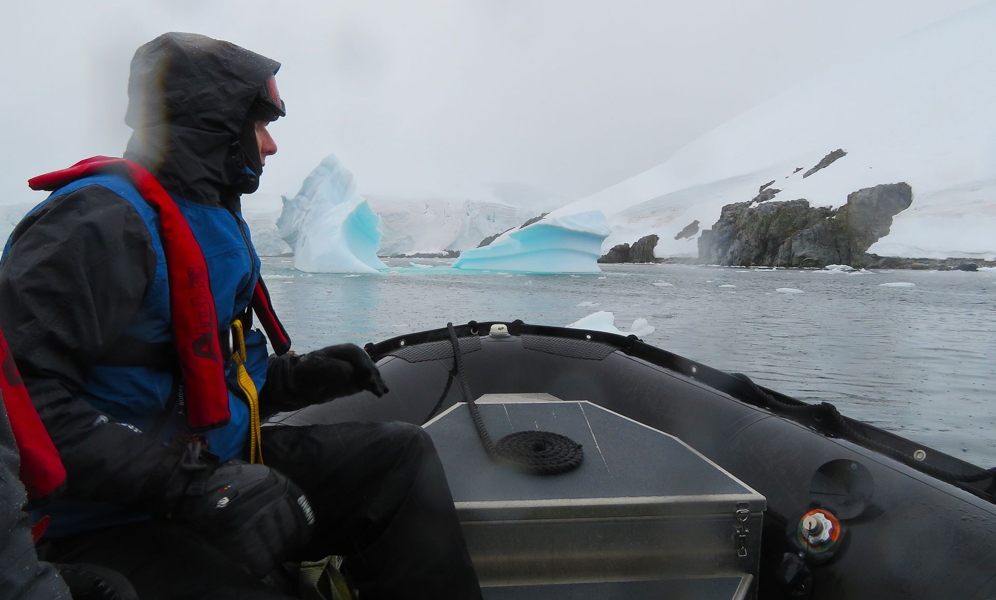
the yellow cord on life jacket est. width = 0.1 feet
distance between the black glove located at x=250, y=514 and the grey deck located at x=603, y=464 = 3.5 feet
